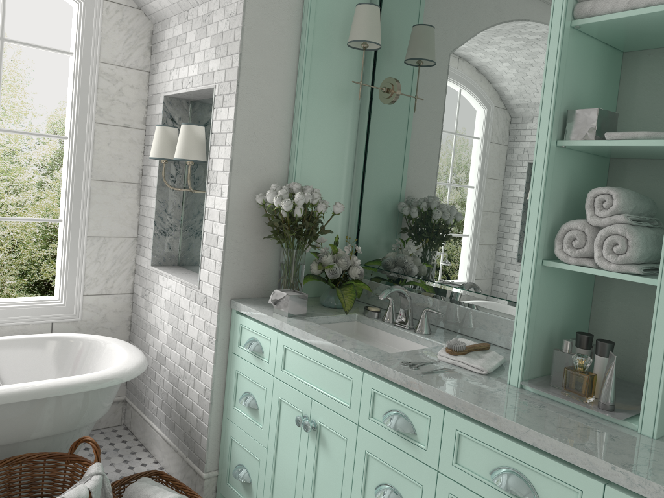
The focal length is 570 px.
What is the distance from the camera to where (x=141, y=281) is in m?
3.83

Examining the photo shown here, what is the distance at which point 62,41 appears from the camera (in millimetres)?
8113

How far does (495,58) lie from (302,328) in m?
1.51

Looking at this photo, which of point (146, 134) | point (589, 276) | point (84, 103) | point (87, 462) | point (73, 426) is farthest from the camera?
point (146, 134)

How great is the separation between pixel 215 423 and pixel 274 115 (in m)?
1.67

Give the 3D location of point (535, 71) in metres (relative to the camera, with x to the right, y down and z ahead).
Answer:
(0.88, -0.66, 2.49)

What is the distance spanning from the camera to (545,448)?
161cm

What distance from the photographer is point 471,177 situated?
273 cm

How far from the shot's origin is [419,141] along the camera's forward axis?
3.00 m

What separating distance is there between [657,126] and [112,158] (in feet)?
10.2

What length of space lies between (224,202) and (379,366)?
1276mm

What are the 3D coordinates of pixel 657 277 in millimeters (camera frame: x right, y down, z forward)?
(1000, 163, 1763)

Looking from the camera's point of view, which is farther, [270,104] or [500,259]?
[270,104]

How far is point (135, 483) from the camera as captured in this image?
8.74 ft

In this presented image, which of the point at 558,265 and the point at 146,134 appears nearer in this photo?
the point at 558,265

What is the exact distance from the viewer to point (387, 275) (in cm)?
313

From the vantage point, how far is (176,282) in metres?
3.40

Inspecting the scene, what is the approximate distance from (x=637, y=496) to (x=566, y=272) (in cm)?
85

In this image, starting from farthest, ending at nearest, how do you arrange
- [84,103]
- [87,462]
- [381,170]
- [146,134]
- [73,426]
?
[146,134]
[84,103]
[381,170]
[73,426]
[87,462]

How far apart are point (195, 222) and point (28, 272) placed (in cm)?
574

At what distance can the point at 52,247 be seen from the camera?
27.3ft

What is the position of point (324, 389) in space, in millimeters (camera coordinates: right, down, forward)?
(-31, 688, 2403)

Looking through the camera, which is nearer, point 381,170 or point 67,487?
point 67,487
